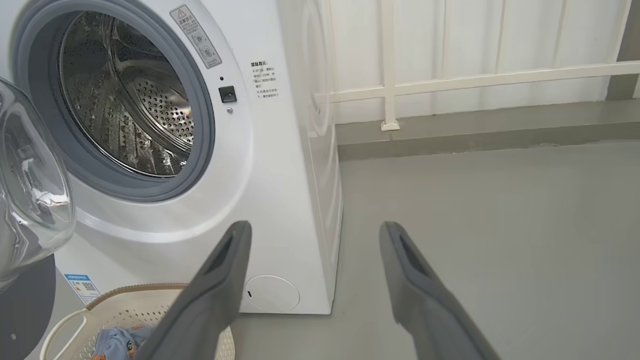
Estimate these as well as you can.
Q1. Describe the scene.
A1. A white front-loading washing machine stands on a grey floor with its door open and its metal drum looking empty. A light-coloured basket with some blue fabric in it sits in front, partly hidden by one of two grey gripper fingers. A white railing runs along a low ledge in the background.

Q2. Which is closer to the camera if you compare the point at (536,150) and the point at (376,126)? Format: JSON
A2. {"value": "point at (536,150)"}

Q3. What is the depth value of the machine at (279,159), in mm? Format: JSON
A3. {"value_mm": 457}

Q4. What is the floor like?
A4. Smooth, plain grey floor

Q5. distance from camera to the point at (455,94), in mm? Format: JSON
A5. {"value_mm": 1288}

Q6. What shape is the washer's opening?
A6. The washer's opening is round.

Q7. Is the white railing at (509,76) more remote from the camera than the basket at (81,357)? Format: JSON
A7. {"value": true}

